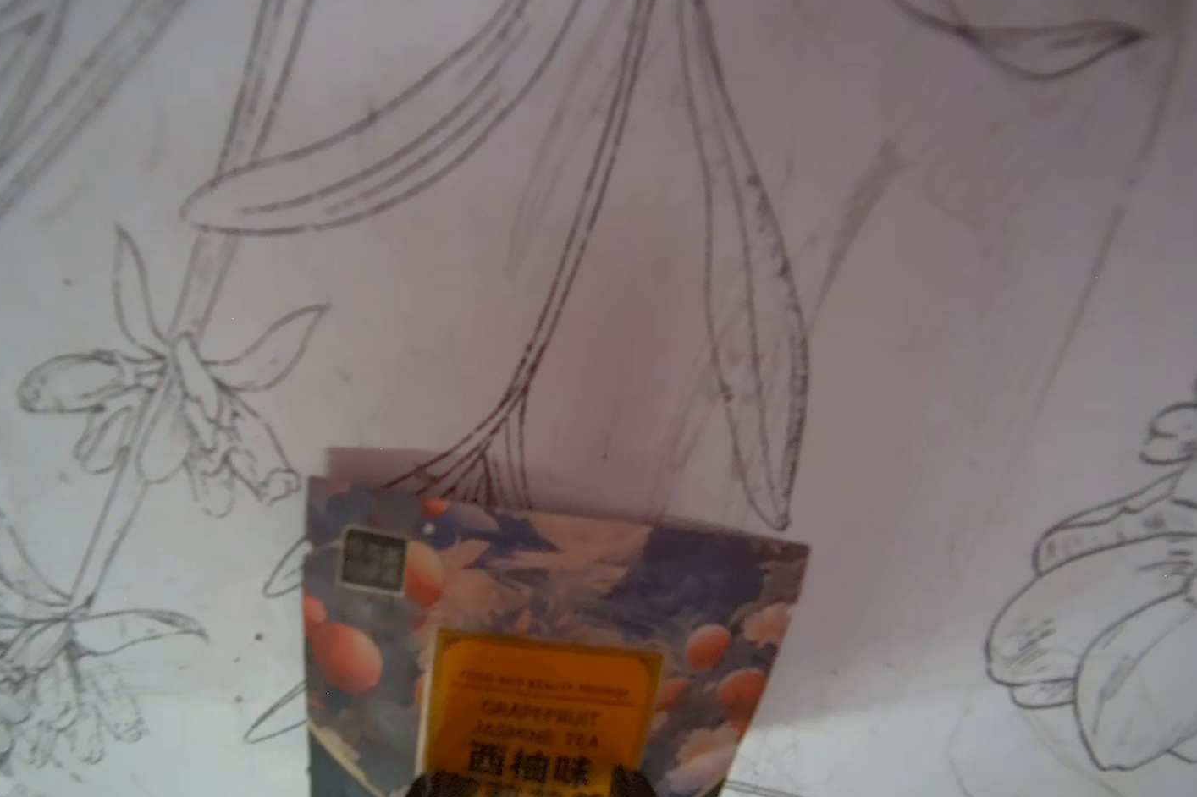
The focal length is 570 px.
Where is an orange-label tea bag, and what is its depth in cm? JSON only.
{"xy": [539, 711], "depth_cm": 8.9}
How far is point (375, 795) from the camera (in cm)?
10.3
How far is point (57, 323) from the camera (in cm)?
8.1
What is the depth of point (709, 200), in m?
0.077
